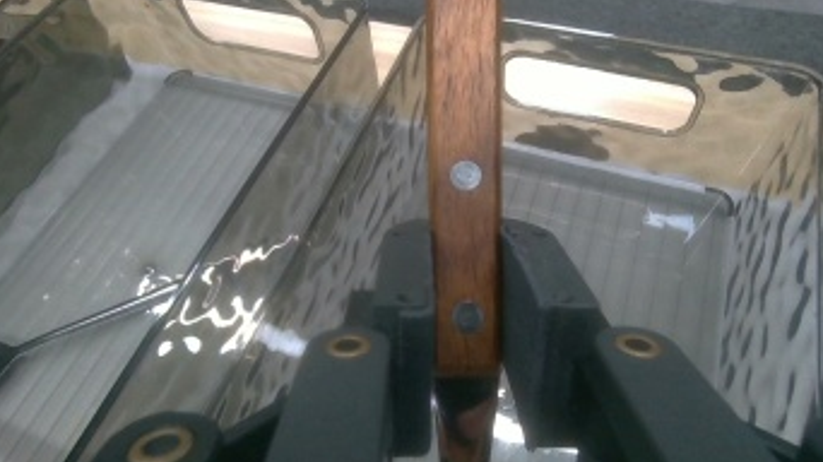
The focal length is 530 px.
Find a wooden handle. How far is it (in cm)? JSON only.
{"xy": [465, 340], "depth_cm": 8.5}
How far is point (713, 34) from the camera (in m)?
1.29
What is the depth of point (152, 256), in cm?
26.0
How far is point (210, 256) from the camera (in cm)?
17.2
